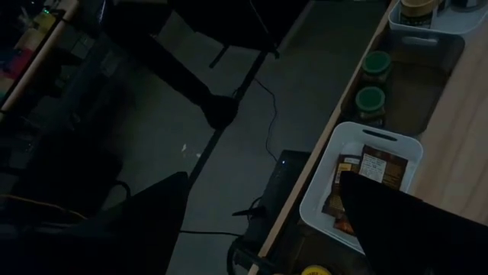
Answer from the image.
Please tell me how long the green-lidded jar at column 370, row 96 is. Reply in plain English.
Answer:
6.1 centimeters, roughly.
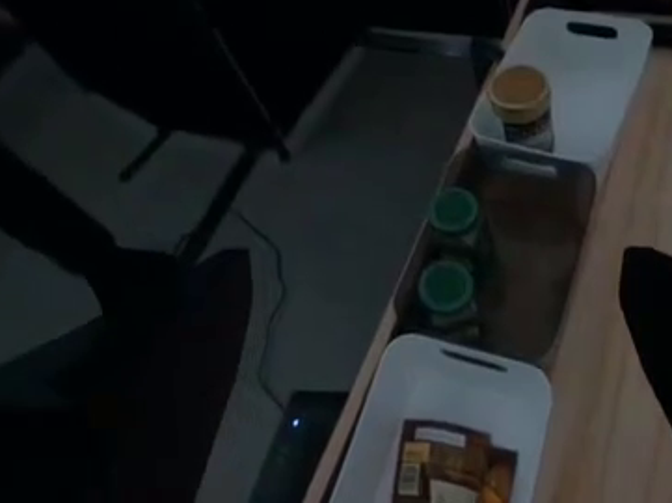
Please tell me how long the small tan-lidded jar is. Reply in plain English.
Answer:
7.9 centimeters, roughly.
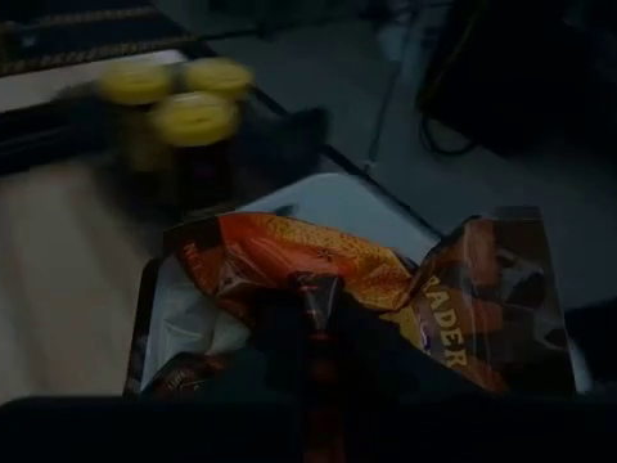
Please tell me how long the lid at column 194, row 116 is. Reply in plain English.
Answer:
6.0 centimeters, roughly.
